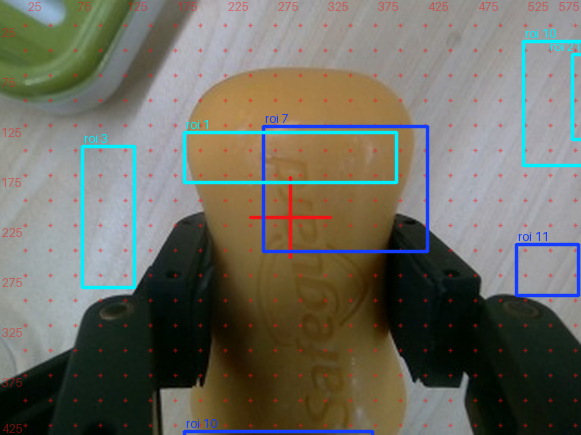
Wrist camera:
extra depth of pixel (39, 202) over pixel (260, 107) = 5.9 cm.
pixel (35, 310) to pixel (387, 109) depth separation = 5.7 cm.
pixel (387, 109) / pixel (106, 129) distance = 10.5 cm.
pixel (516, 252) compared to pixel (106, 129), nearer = Pixel (106, 129).
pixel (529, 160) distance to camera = 17.1 cm.
